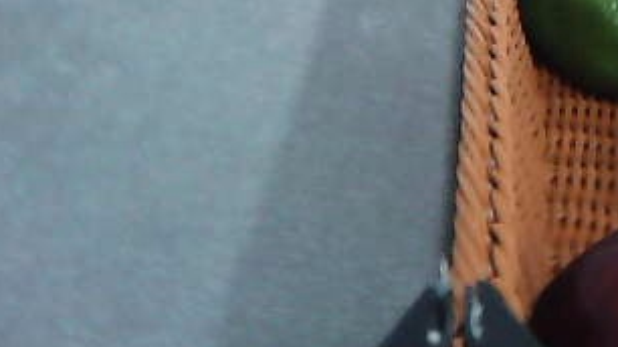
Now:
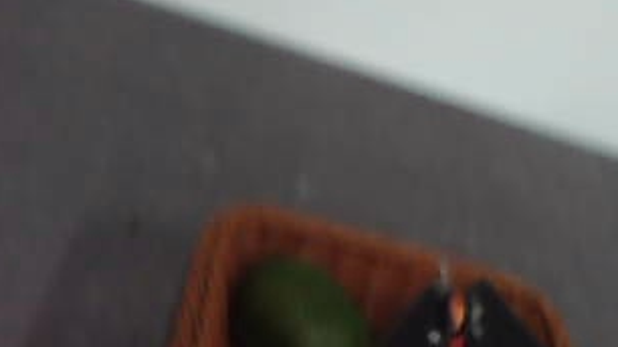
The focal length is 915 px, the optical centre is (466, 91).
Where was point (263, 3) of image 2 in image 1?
out of view
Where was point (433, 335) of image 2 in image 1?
on the gripper
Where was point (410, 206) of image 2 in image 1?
out of view
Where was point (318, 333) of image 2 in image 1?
out of view
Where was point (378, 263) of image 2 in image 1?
out of view
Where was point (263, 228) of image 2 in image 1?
out of view
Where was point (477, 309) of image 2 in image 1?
on the gripper
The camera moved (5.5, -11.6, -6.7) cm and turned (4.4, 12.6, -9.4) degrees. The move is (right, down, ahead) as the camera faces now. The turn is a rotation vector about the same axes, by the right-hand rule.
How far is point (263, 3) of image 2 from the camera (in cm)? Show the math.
Same point in image 1: out of view, so can't triangulate
Estimated depth: about 74.9 cm
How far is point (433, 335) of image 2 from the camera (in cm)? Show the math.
Same point in image 1: it moves with the camera, so can't triangulate
Estimated depth: about 10.7 cm
